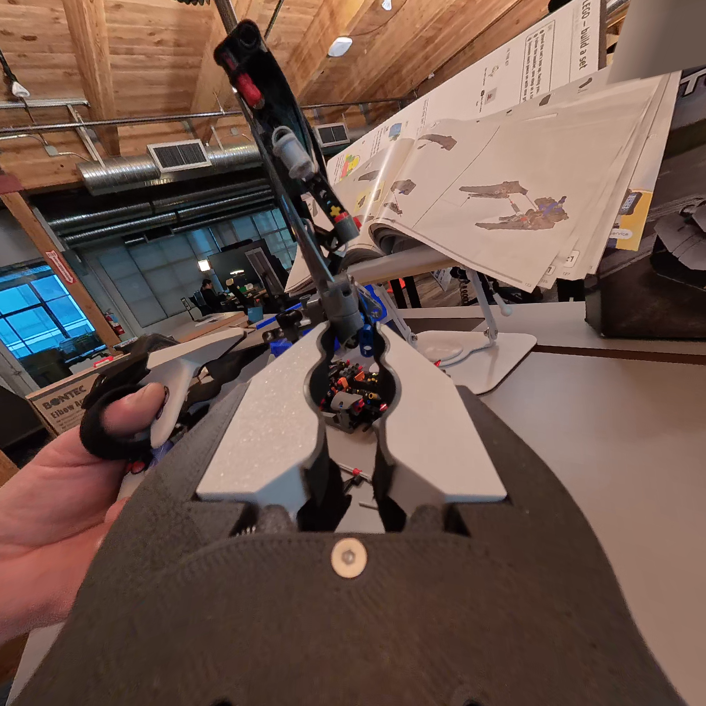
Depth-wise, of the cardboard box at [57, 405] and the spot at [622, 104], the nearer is the spot at [622, 104].
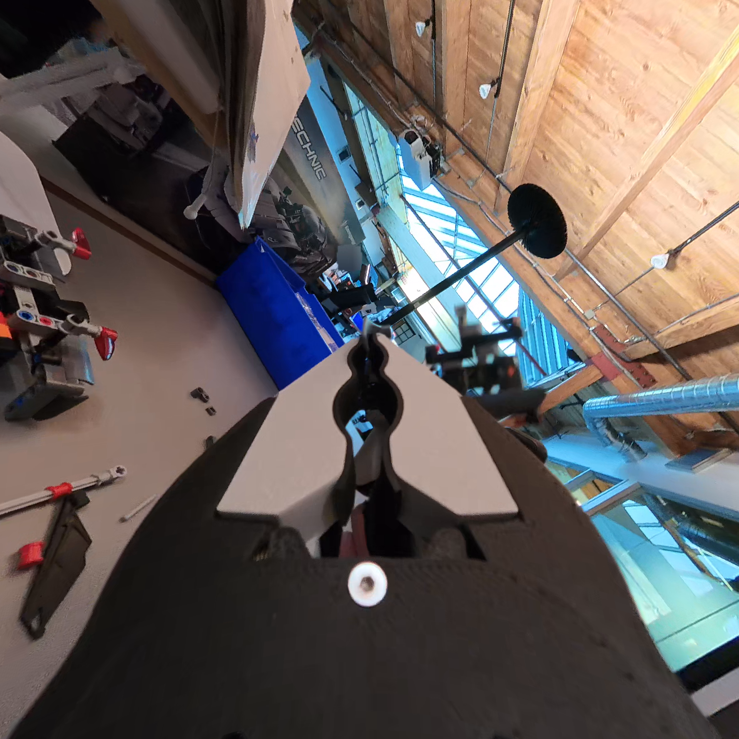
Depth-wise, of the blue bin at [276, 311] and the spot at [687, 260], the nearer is the blue bin at [276, 311].
